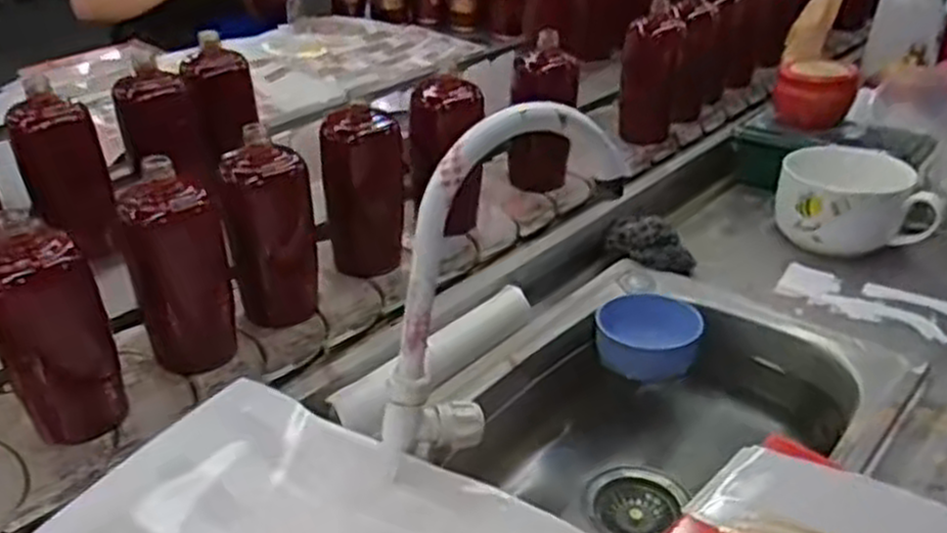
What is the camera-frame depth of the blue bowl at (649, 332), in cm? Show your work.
Edge pixels: (594, 332), (704, 332)
Physical size across the view ~ 11.8 cm
Size in the image = 704 - 594 = 110 px
Focal length ~ 820 px
Distance from the camera = focal length * physical size / size in the image = 820 * 11.8 / 110 = 88.0 cm
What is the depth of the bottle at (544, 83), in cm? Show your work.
Edge pixels: (551, 28), (531, 192)
Physical size across the view ~ 21.0 cm
Size in the image = sqrt((551 - 531)**2 + (192 - 28)**2) = 165 px
Distance from the camera = focal length * physical size / size in the image = 820 * 21.0 / 165 = 104.4 cm
